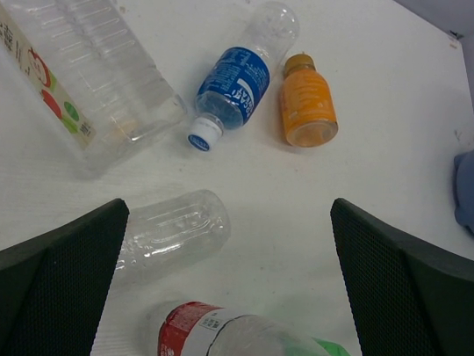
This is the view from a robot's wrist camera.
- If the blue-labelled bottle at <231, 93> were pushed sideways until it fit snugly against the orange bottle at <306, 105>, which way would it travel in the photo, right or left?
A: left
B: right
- B: right
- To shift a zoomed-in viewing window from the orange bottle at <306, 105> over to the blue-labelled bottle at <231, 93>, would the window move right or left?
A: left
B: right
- A: left
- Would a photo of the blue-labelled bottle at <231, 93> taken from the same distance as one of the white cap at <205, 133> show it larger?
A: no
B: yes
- B: yes
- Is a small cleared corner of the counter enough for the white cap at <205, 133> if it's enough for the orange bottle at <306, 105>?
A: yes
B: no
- A: yes
